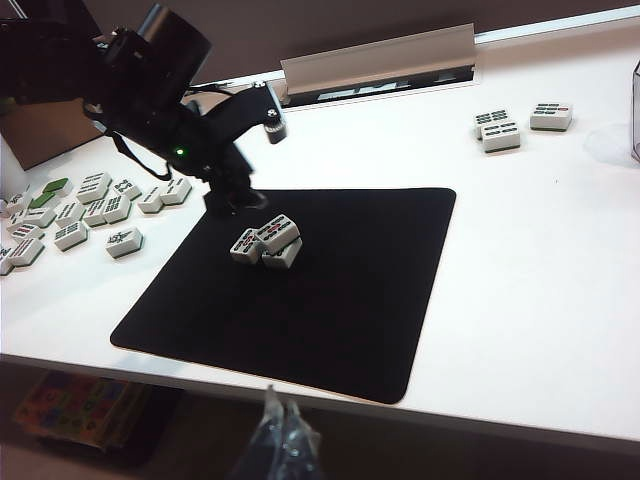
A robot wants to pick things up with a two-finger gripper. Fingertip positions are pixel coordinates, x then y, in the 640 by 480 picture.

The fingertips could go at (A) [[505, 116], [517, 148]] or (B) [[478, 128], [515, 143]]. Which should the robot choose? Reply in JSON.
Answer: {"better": "A", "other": "too_narrow"}

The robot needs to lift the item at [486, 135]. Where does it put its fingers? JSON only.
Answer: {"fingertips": [[470, 141], [521, 128]]}

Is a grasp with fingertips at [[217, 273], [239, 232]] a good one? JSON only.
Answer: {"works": false, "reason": "misses"}

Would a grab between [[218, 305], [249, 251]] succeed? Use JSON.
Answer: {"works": false, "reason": "finger_hits_object"}

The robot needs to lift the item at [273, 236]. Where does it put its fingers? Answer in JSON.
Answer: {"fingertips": [[276, 273], [297, 222]]}

